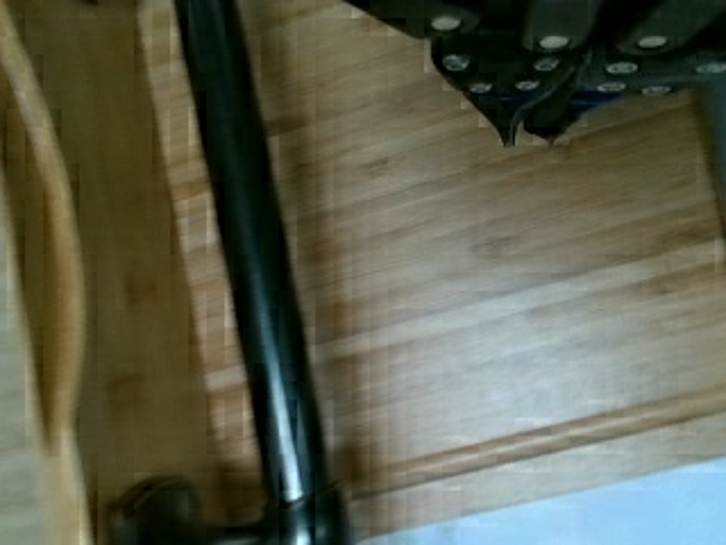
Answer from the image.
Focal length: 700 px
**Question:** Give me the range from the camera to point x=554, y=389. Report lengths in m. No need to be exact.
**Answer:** 0.26 m

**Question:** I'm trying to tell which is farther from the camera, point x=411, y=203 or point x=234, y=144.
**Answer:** point x=411, y=203

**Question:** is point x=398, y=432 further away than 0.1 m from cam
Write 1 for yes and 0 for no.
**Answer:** 1

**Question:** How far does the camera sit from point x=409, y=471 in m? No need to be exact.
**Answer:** 0.27 m

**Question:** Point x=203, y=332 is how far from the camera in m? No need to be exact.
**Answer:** 0.29 m

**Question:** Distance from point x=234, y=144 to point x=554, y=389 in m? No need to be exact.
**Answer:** 0.15 m

